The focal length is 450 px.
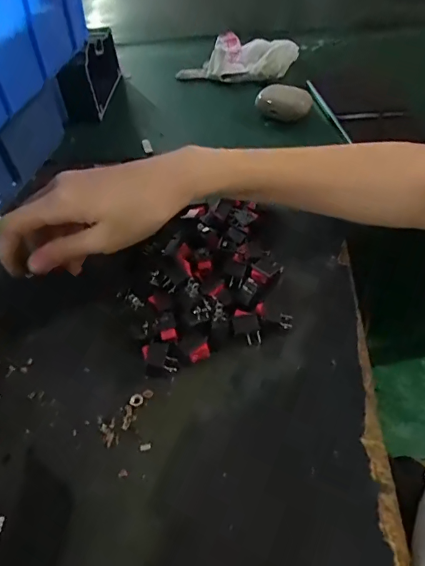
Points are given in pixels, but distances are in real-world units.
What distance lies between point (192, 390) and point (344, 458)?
3.99 inches

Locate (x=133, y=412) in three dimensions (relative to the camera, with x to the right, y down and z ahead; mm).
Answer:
(-51, 84, 292)

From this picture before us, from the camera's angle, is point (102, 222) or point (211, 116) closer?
point (102, 222)

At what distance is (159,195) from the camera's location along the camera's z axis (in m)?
0.29

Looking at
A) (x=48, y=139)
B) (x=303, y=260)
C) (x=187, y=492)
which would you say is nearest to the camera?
(x=187, y=492)

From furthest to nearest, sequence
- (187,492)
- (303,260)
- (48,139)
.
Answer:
(48,139) > (303,260) > (187,492)

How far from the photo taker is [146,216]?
11.61 inches

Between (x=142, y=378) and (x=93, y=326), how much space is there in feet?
0.20

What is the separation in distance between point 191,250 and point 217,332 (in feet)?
0.24

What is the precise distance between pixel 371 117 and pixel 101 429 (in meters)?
0.59

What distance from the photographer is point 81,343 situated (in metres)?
0.33

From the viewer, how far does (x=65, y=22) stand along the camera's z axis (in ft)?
1.25

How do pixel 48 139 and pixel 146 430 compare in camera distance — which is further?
pixel 48 139

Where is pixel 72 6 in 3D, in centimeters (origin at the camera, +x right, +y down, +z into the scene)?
(-11.7, -23.3, 37.8)

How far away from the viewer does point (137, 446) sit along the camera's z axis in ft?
0.91

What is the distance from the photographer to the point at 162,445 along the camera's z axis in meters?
0.28

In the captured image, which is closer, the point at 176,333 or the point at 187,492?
the point at 187,492

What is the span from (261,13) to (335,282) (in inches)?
38.01

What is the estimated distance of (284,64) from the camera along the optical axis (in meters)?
0.54

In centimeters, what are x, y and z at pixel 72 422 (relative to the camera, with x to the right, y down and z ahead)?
(-9.1, 9.1, 29.2)

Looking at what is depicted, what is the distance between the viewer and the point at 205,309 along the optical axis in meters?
0.32

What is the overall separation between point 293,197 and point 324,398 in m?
0.14

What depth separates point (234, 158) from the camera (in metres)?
0.30
